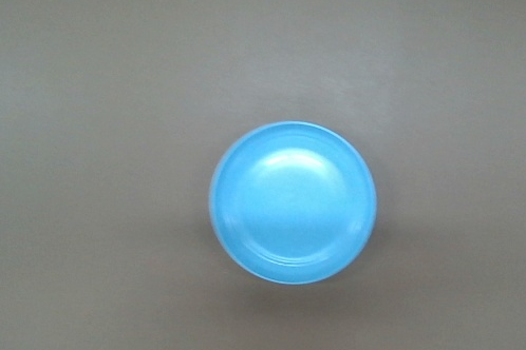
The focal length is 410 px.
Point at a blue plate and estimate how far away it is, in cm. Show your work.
Location: (293, 196)
Opposite edges: (209, 202), (375, 202)
Size in pixels = 375 - 209 = 166 px
True size: about 20.0 cm
Distance from the camera = focal length * true size / size in pixels = 410 * 20.0 / 166 = 49.4 cm
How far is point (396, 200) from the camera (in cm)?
50.8
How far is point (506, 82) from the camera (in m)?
0.48
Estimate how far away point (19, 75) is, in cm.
50.8
